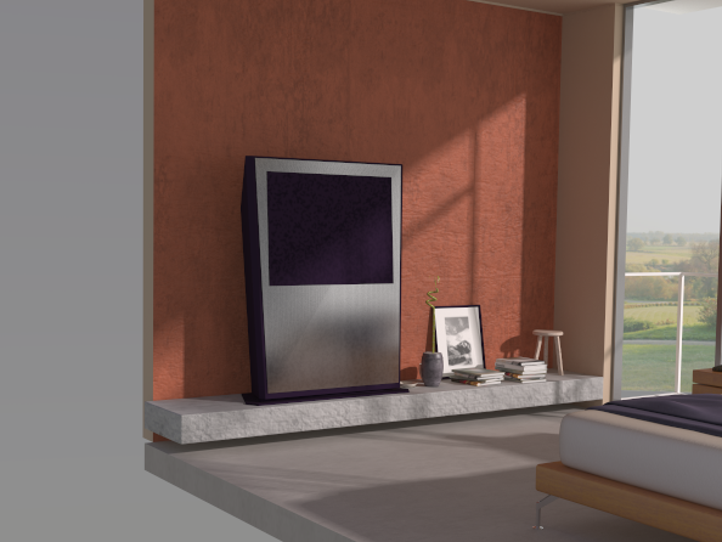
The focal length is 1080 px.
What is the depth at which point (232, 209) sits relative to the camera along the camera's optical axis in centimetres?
723

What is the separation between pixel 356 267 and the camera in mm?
7262

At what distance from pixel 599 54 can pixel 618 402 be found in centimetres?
402

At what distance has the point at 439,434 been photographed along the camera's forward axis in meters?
7.37

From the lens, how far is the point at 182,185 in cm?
703

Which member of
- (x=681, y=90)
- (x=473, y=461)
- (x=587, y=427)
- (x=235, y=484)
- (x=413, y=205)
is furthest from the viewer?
(x=681, y=90)

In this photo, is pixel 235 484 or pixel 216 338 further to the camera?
pixel 216 338

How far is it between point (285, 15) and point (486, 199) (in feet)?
7.11

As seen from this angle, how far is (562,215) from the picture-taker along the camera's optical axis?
8.77 metres

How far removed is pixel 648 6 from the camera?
840 centimetres

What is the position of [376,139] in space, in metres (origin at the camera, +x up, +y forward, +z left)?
(0.95, 7.82, -0.11)

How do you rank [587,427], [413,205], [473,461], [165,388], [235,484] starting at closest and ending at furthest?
[587,427] → [235,484] → [473,461] → [165,388] → [413,205]

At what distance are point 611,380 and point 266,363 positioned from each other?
302 centimetres

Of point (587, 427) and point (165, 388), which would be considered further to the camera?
point (165, 388)

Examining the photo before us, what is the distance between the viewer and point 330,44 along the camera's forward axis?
7580 millimetres

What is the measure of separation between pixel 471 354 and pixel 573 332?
0.95m

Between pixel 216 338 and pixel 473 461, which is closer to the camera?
pixel 473 461

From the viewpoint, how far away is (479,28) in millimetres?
8293

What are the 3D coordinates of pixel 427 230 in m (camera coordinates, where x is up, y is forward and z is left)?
(0.31, 8.11, -0.50)

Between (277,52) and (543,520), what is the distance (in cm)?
374

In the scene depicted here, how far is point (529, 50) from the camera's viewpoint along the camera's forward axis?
8.58 m

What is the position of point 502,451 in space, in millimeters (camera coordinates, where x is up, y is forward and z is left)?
(-1153, 6837, -904)

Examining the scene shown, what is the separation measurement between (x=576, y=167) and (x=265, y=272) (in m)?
3.03
